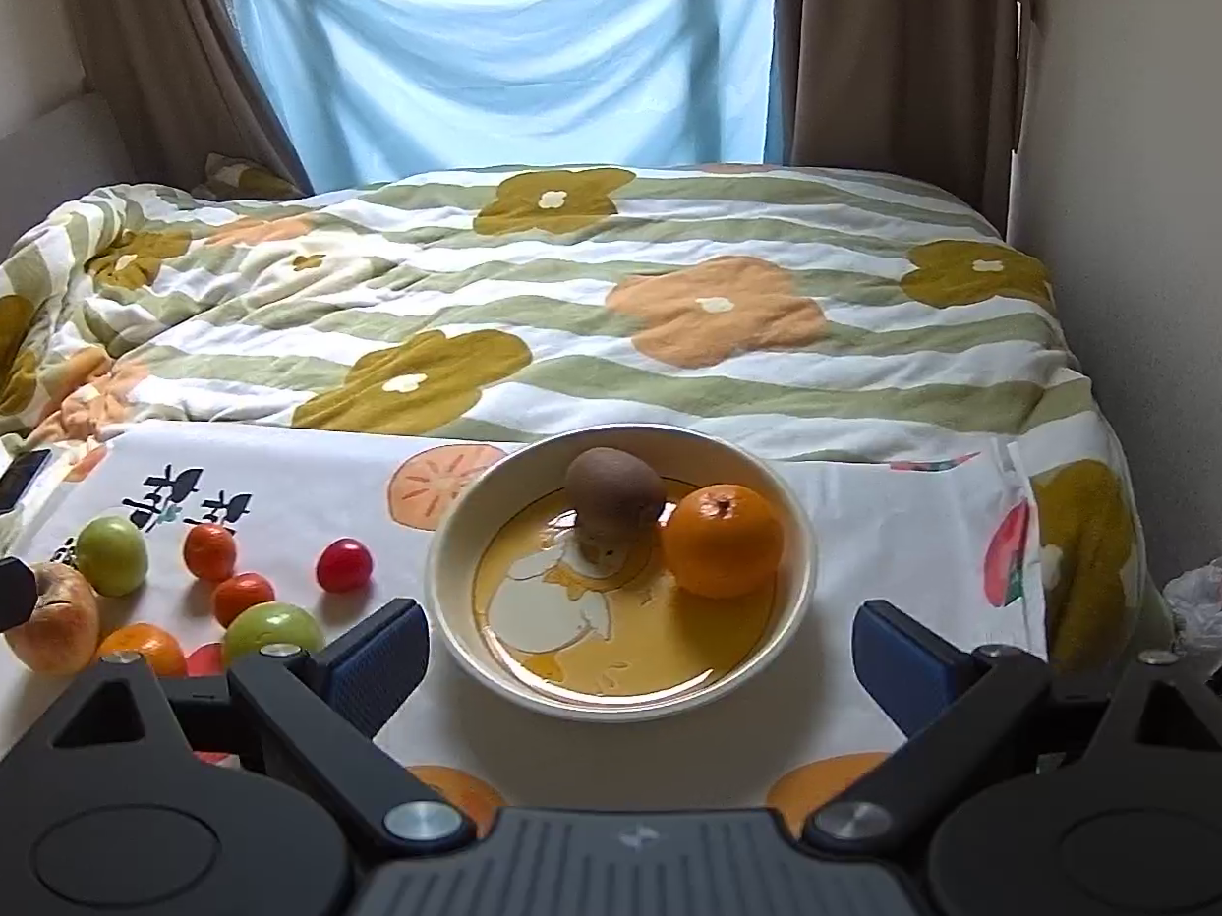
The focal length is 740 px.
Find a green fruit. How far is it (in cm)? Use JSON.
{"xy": [109, 551], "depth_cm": 37.6}
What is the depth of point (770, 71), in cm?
144.1
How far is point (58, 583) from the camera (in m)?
0.334
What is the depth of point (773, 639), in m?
0.321
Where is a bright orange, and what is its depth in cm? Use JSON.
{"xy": [721, 538], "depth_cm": 34.8}
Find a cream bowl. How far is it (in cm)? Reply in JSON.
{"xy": [682, 454], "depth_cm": 43.8}
